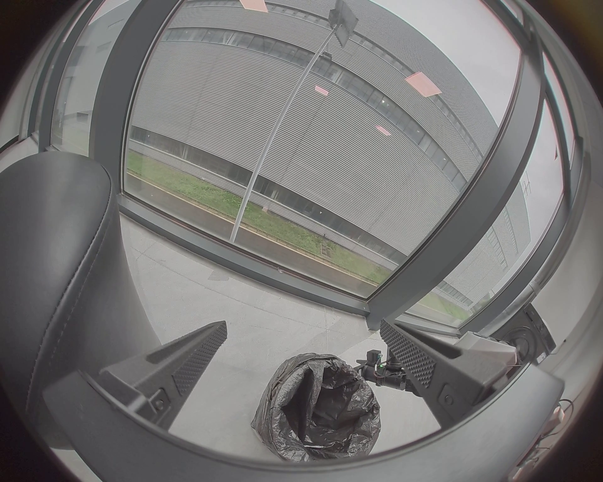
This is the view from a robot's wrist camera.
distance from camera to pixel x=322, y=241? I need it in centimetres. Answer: 65.5
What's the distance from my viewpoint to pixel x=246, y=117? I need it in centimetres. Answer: 42.1
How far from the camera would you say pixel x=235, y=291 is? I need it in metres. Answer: 0.575
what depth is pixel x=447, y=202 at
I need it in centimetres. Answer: 54.0
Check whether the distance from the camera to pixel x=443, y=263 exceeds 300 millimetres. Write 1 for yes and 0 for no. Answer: 1
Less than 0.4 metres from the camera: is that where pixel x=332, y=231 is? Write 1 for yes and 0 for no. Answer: 0
